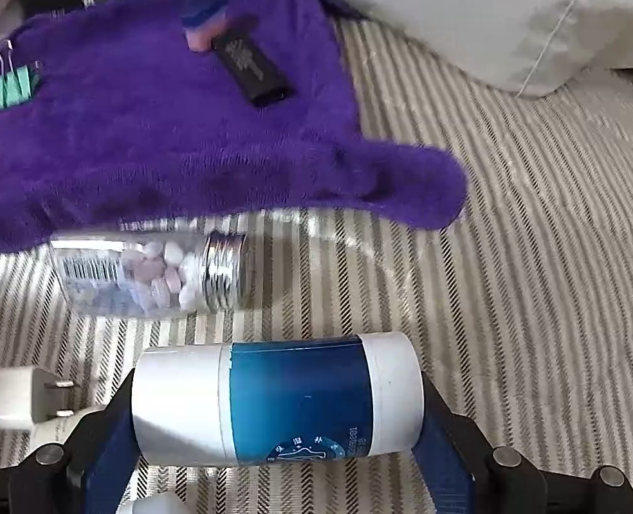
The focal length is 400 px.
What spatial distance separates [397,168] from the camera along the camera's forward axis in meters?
0.152

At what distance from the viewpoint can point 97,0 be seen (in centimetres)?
29.5

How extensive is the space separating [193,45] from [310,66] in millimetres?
99

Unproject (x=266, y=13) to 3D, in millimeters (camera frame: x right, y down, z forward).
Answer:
(-33, -182, 254)

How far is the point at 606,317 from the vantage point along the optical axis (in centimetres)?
15.5

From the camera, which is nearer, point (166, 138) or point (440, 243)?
point (440, 243)

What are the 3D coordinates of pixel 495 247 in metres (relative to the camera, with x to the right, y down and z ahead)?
(0.084, -0.005, 0.173)

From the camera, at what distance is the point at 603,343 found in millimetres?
150

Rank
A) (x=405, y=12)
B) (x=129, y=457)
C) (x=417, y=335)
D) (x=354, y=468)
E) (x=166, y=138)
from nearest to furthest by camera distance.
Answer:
(x=129, y=457), (x=354, y=468), (x=417, y=335), (x=166, y=138), (x=405, y=12)

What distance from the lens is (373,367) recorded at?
98 mm

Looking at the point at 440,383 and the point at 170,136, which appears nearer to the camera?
the point at 440,383

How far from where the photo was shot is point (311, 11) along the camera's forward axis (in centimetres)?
21.4

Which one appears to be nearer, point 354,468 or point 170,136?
point 354,468

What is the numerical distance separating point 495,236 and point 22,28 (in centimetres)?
40.3

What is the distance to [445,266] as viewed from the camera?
168 millimetres

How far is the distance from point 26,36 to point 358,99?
0.966 ft

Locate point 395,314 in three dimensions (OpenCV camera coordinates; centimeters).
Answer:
(3.3, 2.3, 15.9)

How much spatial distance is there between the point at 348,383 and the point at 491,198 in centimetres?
13.7

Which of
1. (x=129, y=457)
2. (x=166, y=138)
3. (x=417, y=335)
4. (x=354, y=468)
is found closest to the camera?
(x=129, y=457)

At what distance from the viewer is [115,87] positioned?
229mm

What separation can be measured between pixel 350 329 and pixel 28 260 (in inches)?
6.71

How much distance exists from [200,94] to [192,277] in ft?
0.450

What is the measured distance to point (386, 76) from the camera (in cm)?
23.4
